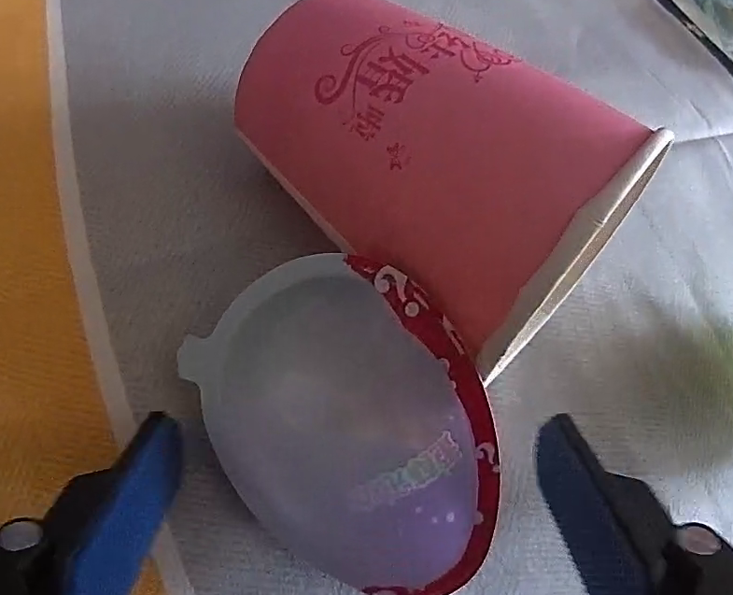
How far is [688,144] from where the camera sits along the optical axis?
211 mm

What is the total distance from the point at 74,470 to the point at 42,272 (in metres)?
0.052

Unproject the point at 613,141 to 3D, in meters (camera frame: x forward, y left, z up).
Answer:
(0.092, -0.044, 0.027)

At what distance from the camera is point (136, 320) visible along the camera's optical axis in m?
0.131

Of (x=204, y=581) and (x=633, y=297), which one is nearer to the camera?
(x=204, y=581)

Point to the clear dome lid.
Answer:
(343, 428)

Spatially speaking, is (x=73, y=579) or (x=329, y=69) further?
(x=329, y=69)

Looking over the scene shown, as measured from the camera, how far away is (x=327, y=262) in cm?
11.2

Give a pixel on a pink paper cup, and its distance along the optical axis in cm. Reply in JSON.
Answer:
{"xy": [426, 158], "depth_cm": 10.1}

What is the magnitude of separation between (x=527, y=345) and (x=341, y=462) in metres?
0.066

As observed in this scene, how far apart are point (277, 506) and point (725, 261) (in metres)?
0.178

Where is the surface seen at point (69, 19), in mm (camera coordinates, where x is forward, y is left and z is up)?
(172, 109, 101)

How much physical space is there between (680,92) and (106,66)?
24.1 centimetres

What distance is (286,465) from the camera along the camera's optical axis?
114mm

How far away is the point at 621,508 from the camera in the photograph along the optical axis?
8.1cm

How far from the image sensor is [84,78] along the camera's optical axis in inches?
6.33

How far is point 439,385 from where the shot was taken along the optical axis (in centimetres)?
10.5

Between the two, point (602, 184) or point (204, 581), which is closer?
point (602, 184)

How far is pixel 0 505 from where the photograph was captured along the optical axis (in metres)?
0.104
